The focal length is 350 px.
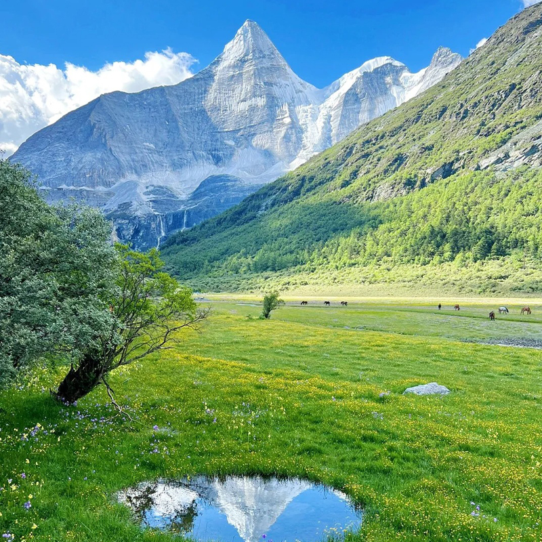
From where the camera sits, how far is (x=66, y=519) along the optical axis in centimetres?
913

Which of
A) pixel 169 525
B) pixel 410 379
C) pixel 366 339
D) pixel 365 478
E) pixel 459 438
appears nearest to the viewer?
pixel 169 525

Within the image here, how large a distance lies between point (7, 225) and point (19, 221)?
369 mm

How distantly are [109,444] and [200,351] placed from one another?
22.8m

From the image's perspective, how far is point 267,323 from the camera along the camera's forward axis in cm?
6088

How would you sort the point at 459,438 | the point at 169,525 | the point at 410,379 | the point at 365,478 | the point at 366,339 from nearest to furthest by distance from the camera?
the point at 169,525, the point at 365,478, the point at 459,438, the point at 410,379, the point at 366,339

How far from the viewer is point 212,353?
1362 inches

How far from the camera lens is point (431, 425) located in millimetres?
15883

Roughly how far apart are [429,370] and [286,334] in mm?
22584

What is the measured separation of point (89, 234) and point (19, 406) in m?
8.70

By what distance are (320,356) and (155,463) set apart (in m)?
24.5

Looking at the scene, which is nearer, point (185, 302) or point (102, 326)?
point (102, 326)

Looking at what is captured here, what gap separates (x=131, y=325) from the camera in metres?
15.1

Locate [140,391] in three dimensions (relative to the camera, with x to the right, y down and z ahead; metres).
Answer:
(-7.48, 6.89, 20.33)

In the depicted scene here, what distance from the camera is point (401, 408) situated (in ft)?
60.0

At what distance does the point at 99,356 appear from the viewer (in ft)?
47.5

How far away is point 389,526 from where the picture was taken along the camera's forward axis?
30.7 feet

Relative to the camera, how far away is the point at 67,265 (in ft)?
40.5

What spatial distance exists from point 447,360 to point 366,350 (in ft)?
25.8

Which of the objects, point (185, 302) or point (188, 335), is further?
point (188, 335)

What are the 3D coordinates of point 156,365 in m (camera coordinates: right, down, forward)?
(-8.93, 7.35, 27.58)

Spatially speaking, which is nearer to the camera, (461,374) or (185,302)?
(185,302)

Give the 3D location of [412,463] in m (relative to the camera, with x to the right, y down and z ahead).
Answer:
(5.04, 6.85, 12.60)
